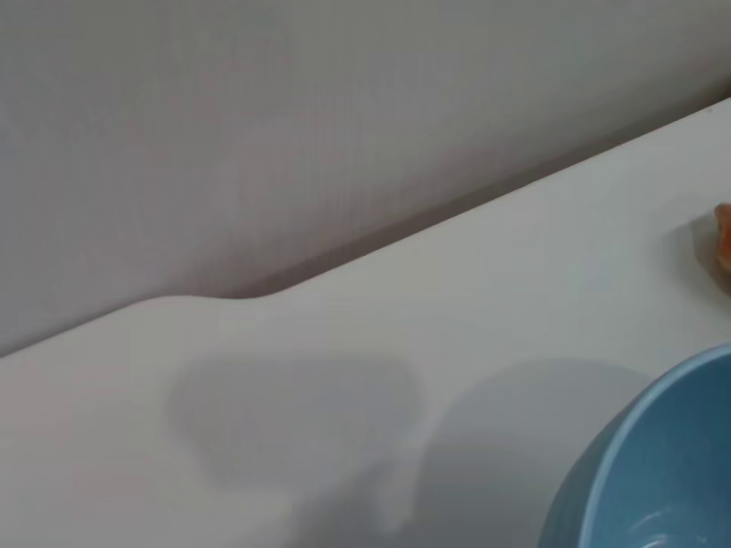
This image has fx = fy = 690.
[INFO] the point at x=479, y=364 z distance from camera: 308 mm.
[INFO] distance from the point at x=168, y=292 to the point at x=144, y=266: 26 mm.
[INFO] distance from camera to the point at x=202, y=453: 282 mm.
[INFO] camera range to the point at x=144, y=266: 304 mm.
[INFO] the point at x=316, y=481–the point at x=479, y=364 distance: 87 mm.
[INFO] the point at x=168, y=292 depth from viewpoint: 326 mm.
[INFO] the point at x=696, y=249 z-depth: 345 mm.
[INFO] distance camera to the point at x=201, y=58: 235 mm.
